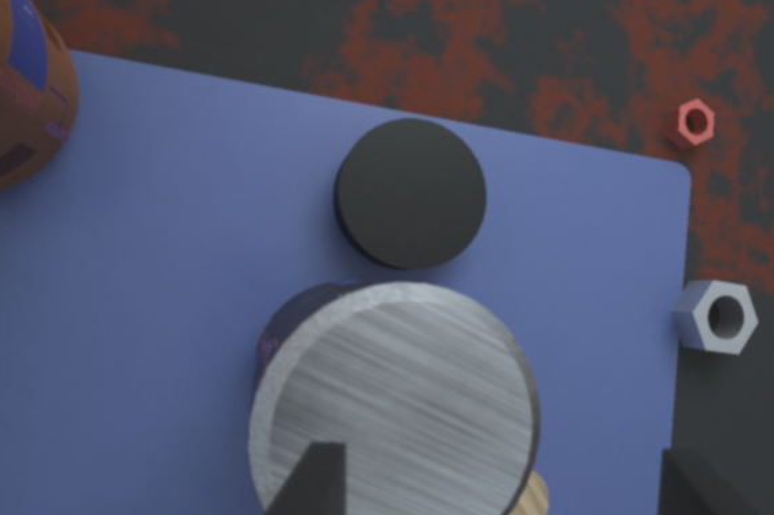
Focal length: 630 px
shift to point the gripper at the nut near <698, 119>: 4.4 inches to the right, then 3.1 inches up
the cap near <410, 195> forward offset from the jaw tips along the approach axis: 5.8 inches
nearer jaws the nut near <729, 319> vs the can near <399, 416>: the can
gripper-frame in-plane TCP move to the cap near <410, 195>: 1.0 inches to the left, then 1.8 inches up
